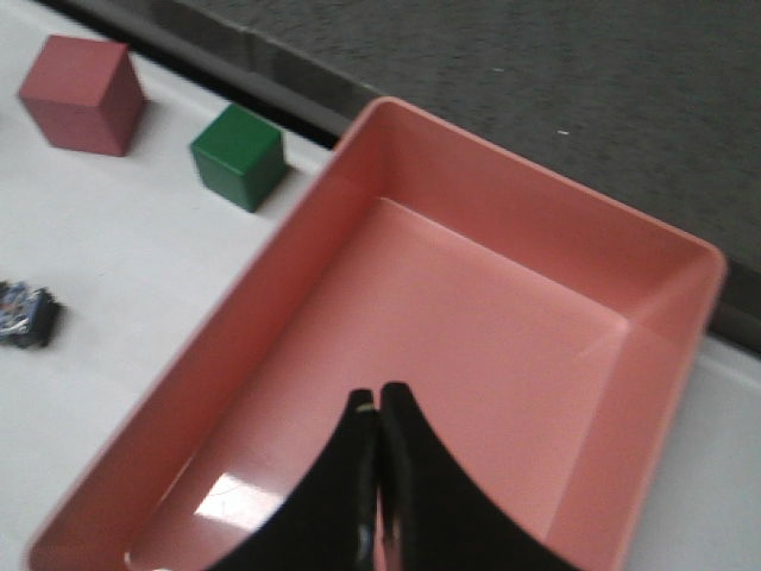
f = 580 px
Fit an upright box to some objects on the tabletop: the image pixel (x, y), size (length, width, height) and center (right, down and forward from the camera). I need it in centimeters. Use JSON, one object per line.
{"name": "green block", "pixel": [239, 156], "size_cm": [5.4, 5.3, 5.1], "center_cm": [-10.5, -9.1, 44.5]}
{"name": "red block", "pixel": [83, 94], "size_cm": [6.3, 6.2, 6.1], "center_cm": [-22.5, -14.2, 45.2]}

